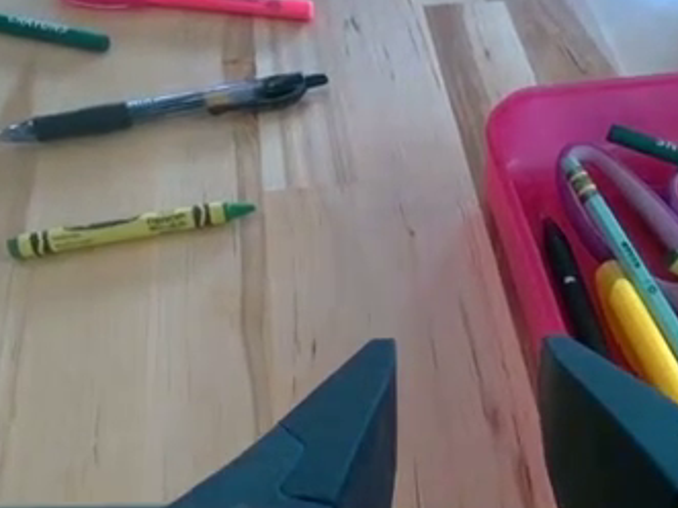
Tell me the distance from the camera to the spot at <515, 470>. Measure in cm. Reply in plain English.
It's roughly 21 cm from the lens.
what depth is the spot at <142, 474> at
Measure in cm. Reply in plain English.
22 cm from the camera.
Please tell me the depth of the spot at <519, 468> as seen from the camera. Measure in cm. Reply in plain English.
Roughly 21 cm from the viewpoint.
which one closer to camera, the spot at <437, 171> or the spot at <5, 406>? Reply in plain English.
the spot at <5, 406>
